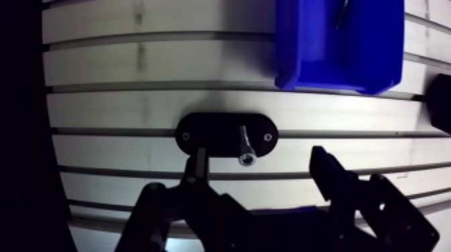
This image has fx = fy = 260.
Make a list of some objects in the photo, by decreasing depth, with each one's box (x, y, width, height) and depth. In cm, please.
- black plastic part: [175, 113, 104, 45]; 25.1 cm
- blue plastic bin: [276, 0, 128, 94]; 21.8 cm

